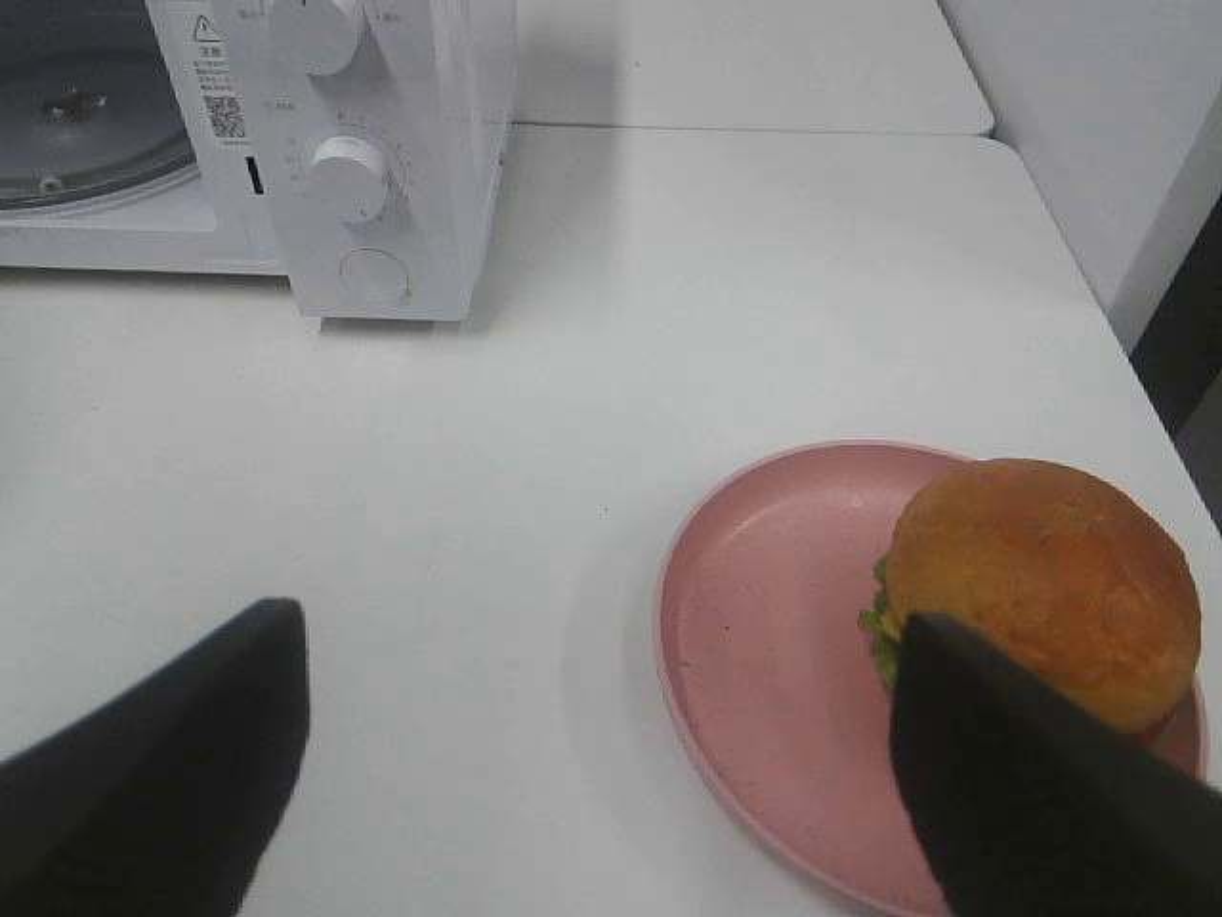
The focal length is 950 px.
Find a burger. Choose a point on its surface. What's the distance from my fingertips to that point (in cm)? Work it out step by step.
Where the fingertips would meet: pixel (613, 671), depth ≈ 12.0 cm
Burger: pixel (1041, 572), depth ≈ 29.1 cm
Ahead = object depth − fingertip depth = 29.1 − 12.0 = 17.1 cm
Right of the fingertips ≈ 13.0 cm
Down from the fingertips ≈ 1.4 cm
Distance = √(ahead² + right² + down²) = √(17.1² + 13.0² + 1.4²) = 21.5 cm
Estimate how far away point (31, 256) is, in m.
0.538
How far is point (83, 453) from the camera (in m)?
0.468
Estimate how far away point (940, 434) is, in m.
0.487
